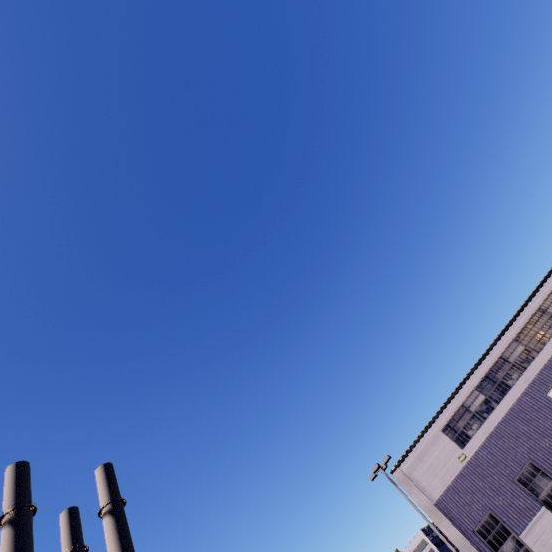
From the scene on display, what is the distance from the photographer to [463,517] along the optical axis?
1713 cm

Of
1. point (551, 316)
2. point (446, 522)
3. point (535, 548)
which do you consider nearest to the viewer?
point (535, 548)

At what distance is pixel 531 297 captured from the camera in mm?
19780

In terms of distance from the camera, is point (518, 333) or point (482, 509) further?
point (518, 333)

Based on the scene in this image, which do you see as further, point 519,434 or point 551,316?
point 551,316

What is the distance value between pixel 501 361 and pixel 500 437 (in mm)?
4446

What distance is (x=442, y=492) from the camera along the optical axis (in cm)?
1814

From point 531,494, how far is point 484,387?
5577 mm

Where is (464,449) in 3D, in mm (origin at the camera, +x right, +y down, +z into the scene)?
(11308, 10362, 18432)

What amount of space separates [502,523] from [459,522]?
6.85 ft

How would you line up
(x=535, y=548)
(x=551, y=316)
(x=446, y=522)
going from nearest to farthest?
(x=535, y=548), (x=446, y=522), (x=551, y=316)

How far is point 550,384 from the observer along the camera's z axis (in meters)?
17.5

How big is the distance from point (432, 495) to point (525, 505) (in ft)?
14.9

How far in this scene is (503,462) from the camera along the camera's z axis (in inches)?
677

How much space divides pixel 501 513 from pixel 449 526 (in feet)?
9.20

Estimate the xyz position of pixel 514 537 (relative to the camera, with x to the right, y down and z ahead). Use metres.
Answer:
(12.37, 13.51, 15.78)

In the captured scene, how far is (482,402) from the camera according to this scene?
1906cm

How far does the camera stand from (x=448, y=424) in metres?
19.6

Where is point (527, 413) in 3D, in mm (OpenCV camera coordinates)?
(14389, 7854, 17510)

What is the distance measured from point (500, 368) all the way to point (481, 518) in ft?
27.3

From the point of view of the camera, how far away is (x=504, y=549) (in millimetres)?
15794

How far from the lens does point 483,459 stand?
1773 centimetres
